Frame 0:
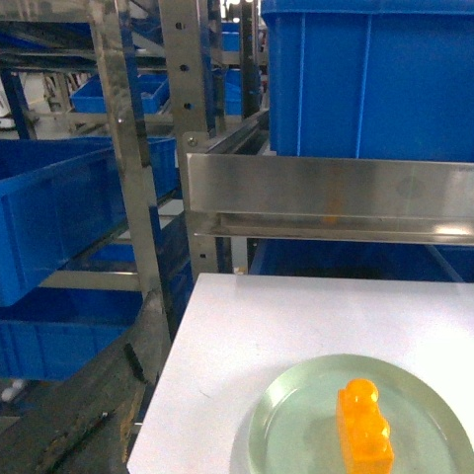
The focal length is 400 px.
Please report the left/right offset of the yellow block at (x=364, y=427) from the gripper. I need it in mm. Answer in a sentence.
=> The off-center distance of the yellow block at (x=364, y=427) from the gripper centerline is 52 mm right.
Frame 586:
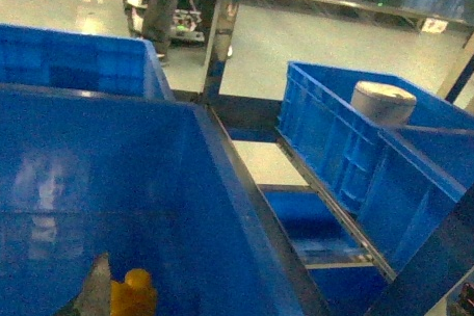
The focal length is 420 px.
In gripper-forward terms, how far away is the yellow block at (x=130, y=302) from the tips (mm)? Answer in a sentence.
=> In the gripper's forward direction, the gap from the tips to the yellow block at (x=130, y=302) measures 242 mm.
